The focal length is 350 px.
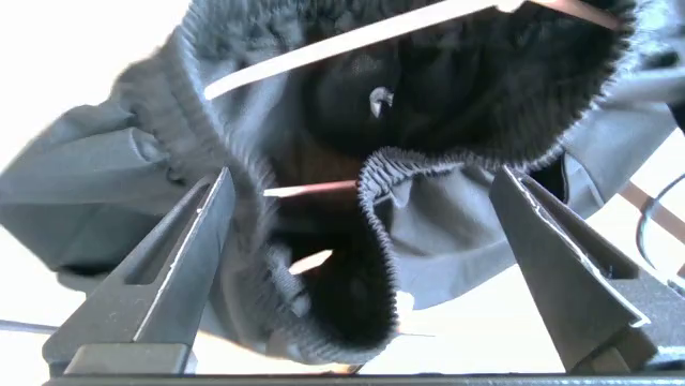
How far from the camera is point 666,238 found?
50.77 inches

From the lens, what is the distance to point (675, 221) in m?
1.272

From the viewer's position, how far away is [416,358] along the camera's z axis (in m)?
0.898

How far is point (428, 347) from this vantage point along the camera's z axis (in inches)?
35.95

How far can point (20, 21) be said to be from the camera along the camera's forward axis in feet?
1.673
